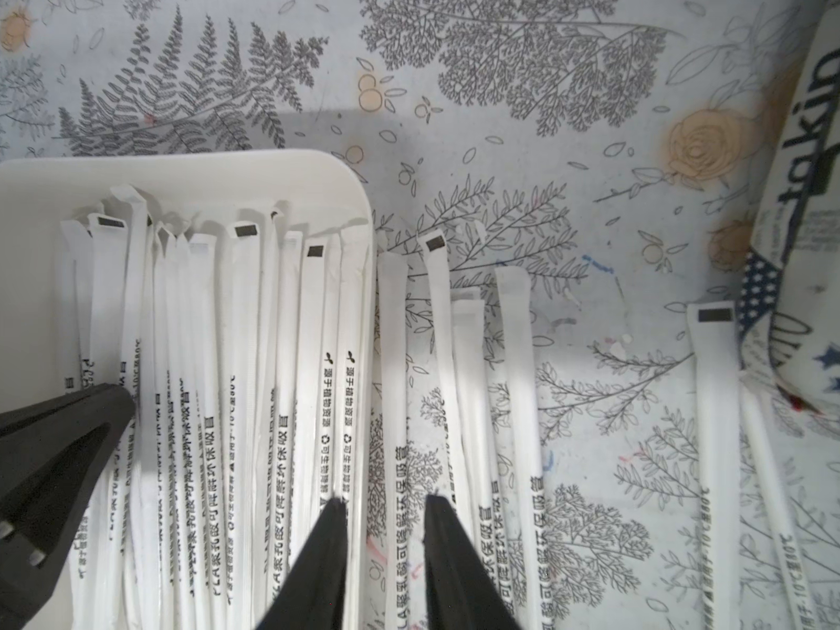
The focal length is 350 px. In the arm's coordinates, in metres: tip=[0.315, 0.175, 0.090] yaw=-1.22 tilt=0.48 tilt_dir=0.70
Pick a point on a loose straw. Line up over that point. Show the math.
Loose straw: at (395, 381)
Going straight down, the gripper lands at: (415, 426)
Gap right in the picture ≈ -0.010 m
Gap up in the picture ≈ 0.020 m
Picture right, in the arm's axes = (cos(yaw), sin(yaw)) = (cos(-1.22), sin(-1.22)) = (0.344, -0.939)
Picture up, in the arm's axes = (-sin(yaw), cos(yaw)) = (0.939, 0.344)
Move = gap right · picture right + gap up · picture up = -0.010 · (0.344, -0.939) + 0.020 · (0.939, 0.344) = (0.015, 0.016) m
New position = tip + move = (0.315, 0.175) + (0.015, 0.016) = (0.330, 0.191) m
Length of the move = √(0.015² + 0.016²) = 0.022 m
Lined up before the move (within 0.02 m)? 0.022 ≥ 0.02, so no
